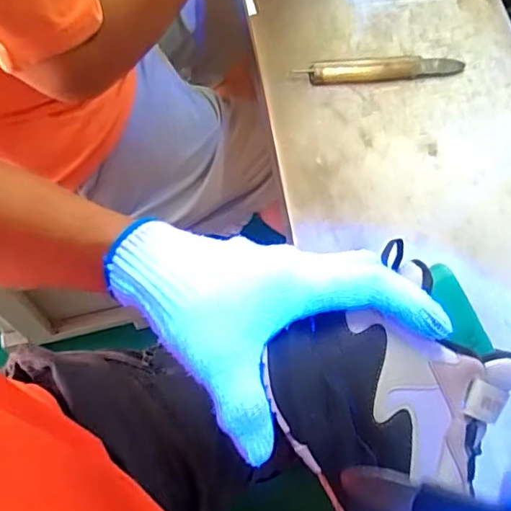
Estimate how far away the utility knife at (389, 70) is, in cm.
60.2
